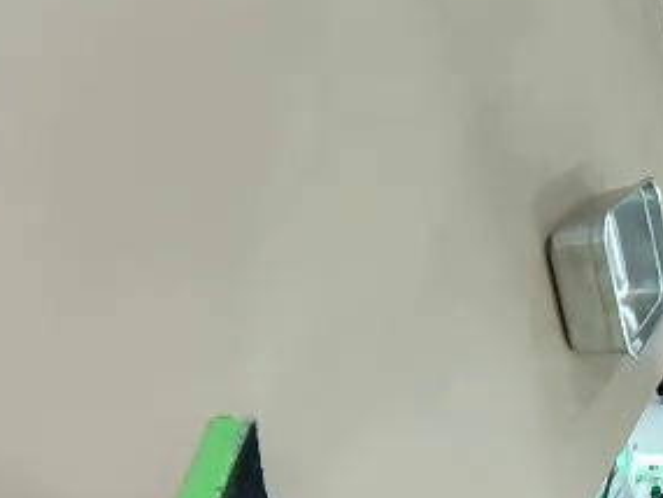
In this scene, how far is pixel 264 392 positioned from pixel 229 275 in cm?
5.6

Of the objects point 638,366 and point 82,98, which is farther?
point 638,366

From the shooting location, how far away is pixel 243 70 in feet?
1.323

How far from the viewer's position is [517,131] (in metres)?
0.644

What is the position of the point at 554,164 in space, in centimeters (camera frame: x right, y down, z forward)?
(19.0, -7.2, 70.1)

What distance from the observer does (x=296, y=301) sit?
41.8 centimetres

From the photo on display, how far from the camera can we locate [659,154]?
3.172 feet

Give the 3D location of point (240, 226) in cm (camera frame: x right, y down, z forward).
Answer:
(-4.2, -1.0, 39.2)

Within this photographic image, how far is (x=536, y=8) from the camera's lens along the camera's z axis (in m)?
0.714

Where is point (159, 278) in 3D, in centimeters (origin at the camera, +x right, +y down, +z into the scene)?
(-7.2, 1.2, 35.1)

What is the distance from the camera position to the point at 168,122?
1.194ft

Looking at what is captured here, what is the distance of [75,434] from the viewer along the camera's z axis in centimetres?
30.7

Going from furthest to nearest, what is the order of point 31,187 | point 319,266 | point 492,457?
1. point 492,457
2. point 319,266
3. point 31,187

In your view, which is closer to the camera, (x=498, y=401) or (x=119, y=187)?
(x=119, y=187)

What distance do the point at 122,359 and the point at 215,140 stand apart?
4.40 inches

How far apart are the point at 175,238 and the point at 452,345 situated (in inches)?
9.08

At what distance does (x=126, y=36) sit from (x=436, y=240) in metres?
0.251

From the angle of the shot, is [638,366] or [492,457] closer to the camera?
[492,457]

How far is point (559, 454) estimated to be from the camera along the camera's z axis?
0.634 meters

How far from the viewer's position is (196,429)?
354mm

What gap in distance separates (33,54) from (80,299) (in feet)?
0.311

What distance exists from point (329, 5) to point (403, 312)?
18.1 cm

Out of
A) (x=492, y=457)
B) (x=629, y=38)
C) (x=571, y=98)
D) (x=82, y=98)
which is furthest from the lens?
(x=629, y=38)
